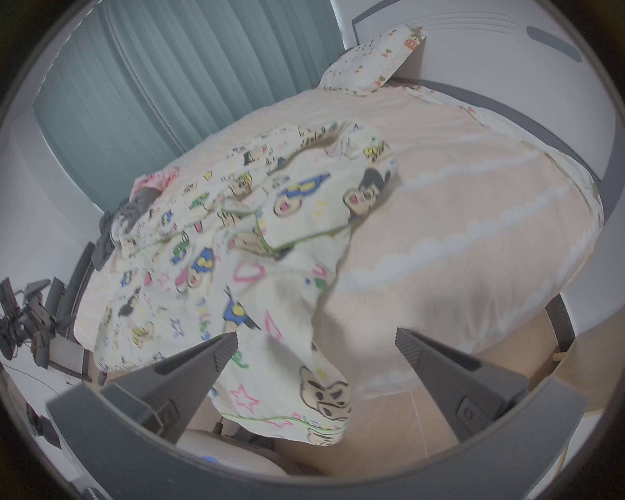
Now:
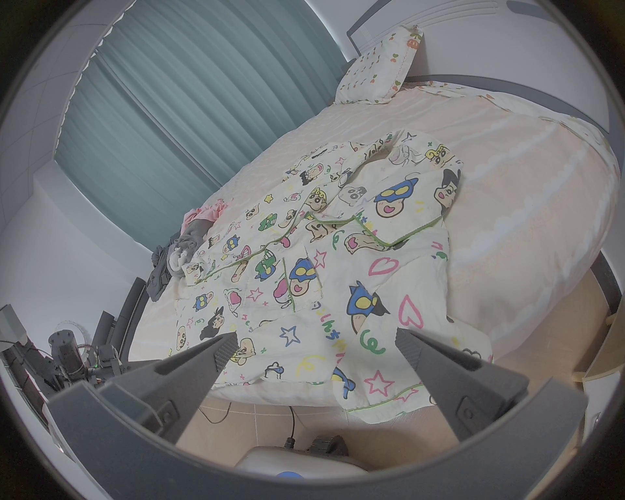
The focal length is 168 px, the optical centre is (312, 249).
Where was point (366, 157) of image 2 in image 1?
[303, 145]
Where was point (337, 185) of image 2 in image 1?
[266, 171]
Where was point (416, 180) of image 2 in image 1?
[327, 176]
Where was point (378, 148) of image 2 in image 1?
[319, 137]
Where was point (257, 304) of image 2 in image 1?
[161, 289]
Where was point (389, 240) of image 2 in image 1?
[273, 243]
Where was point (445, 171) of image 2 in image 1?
[369, 171]
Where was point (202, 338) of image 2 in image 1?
[119, 316]
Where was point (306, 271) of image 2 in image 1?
[205, 263]
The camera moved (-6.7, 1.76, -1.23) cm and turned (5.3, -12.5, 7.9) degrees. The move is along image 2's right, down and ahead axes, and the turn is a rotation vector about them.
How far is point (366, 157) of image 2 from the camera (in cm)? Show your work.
Same point in image 1: (303, 145)
Lens distortion: too large to triangulate
Depth ~ 23.6 cm
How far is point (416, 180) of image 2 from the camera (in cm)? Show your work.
Same point in image 1: (327, 176)
Lens distortion: too large to triangulate
Depth ~ 14.1 cm
